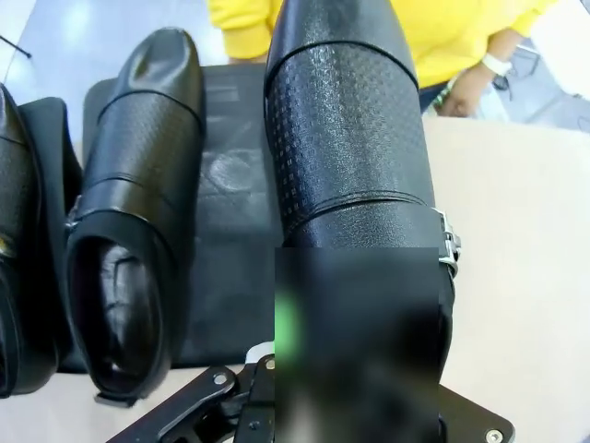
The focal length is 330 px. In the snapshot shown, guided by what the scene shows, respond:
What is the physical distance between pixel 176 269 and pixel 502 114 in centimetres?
180.0

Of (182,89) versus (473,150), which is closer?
(182,89)

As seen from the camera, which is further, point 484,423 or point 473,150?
point 473,150

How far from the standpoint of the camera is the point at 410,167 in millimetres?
123

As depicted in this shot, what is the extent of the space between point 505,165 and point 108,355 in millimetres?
531

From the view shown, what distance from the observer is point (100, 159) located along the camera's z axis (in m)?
0.179

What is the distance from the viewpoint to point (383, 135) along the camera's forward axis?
0.122 m

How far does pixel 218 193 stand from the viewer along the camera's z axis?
260 mm

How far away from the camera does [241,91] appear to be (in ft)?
0.843

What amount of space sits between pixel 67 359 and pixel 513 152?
62.4 cm

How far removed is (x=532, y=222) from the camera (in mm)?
415

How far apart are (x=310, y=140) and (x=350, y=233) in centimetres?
4.1

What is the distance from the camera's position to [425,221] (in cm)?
11.6

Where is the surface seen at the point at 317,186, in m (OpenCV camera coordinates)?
(0.007, -0.014, 0.121)

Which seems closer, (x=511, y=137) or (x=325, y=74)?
(x=325, y=74)

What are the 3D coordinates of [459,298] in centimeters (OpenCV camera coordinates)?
(20.0, 8.8, 37.3)

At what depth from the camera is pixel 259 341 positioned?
27.0 centimetres
